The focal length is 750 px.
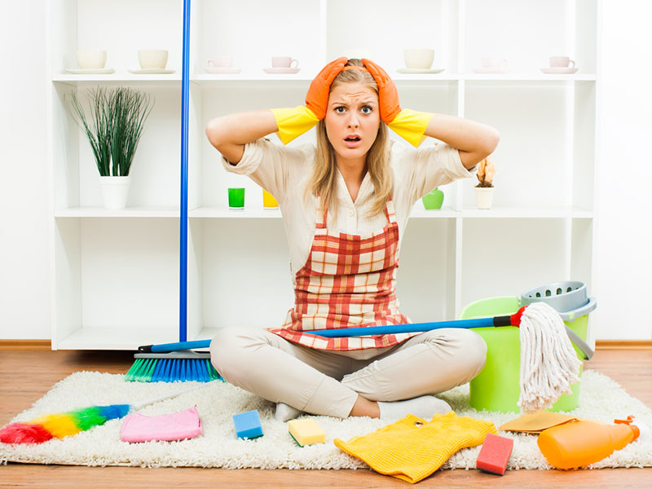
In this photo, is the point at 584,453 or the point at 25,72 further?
the point at 25,72

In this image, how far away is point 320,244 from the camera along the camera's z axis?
1899 millimetres

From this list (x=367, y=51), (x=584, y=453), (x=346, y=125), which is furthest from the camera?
(x=367, y=51)

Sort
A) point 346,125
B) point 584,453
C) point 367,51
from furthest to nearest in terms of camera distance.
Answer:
point 367,51 > point 346,125 > point 584,453

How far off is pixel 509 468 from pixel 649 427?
0.44 meters

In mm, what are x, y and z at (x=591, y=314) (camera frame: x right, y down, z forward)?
(882, 234, 2498)

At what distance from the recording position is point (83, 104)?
8.54ft

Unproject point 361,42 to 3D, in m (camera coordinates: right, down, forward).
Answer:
(0.12, -0.70, 2.60)

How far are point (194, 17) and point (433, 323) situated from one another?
4.31 ft

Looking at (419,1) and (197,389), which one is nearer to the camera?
(197,389)

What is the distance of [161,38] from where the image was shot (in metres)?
2.60

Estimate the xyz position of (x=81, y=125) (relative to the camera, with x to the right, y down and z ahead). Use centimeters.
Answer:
(-85, -41, 261)

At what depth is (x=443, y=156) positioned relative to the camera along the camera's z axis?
1.90 meters

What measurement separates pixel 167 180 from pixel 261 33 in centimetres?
61

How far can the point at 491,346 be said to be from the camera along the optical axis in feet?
6.07

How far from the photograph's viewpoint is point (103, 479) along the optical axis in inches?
58.7

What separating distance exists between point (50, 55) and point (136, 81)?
27 cm

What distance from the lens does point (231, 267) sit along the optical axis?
106 inches

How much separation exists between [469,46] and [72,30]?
1361mm

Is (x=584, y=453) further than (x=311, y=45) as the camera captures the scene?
No

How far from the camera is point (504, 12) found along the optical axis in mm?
2615

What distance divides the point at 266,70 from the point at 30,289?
3.80 ft

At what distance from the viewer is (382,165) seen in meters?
1.92
